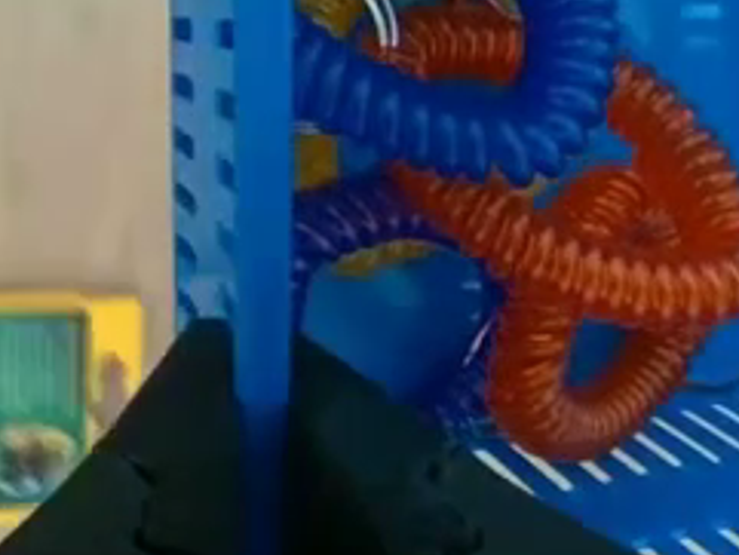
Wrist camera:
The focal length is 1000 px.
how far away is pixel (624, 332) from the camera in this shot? Around 20.0 cm.
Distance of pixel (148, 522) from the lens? Around 6.3 cm.
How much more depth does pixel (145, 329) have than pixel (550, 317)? Around 14.2 cm.
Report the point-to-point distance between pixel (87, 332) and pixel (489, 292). Around 15.5 cm.
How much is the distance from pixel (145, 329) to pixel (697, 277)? Around 18.9 cm.
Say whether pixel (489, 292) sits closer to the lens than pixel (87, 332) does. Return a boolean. True
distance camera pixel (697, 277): Around 17.0 cm.
